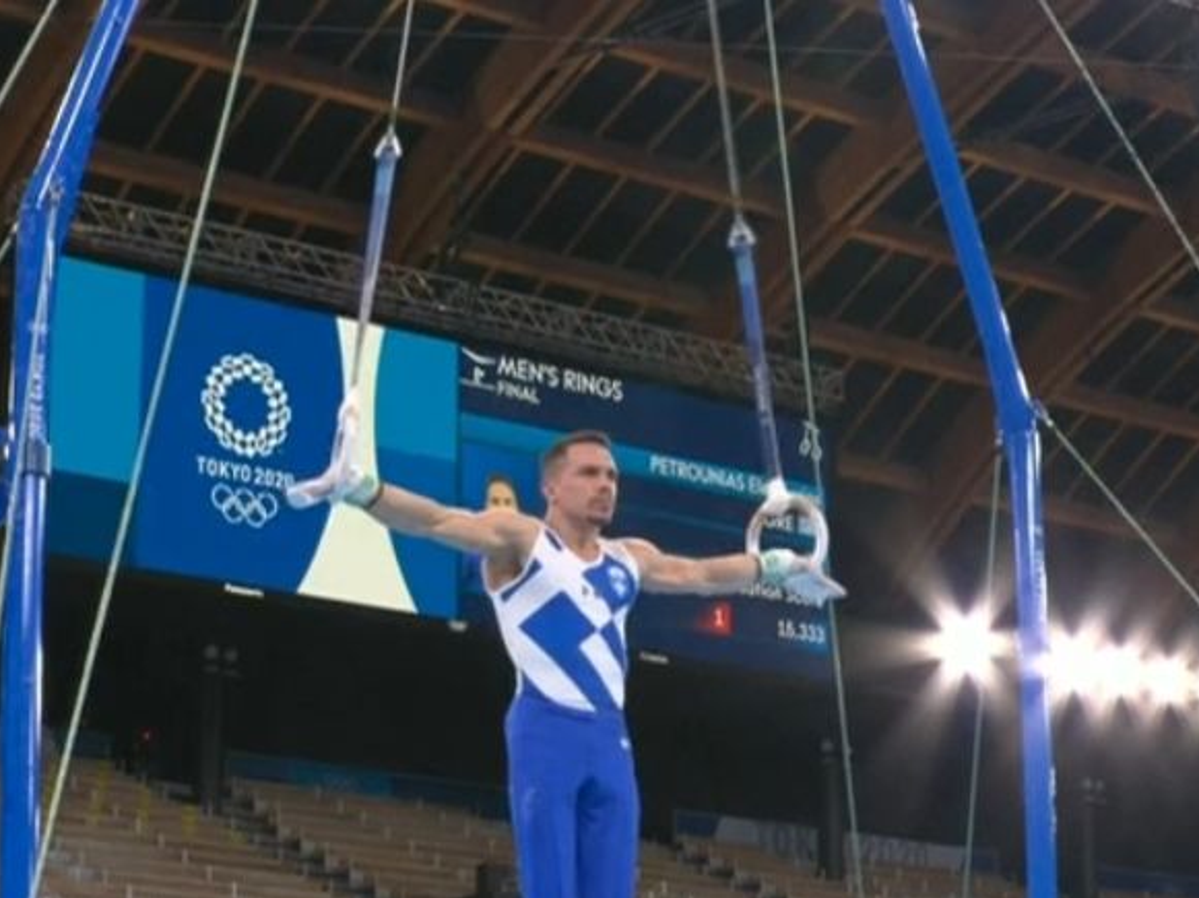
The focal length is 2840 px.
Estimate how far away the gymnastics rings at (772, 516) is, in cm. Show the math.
Opposite edges: (745, 527), (830, 546)
Real size ≈ 24.7 cm
Size in the image = √((830 − 745)² + (546 − 527)²) = 87 px
Depth = focal length × real size / size in the image = 2840 × 24.7 / 87 = 806.3 cm
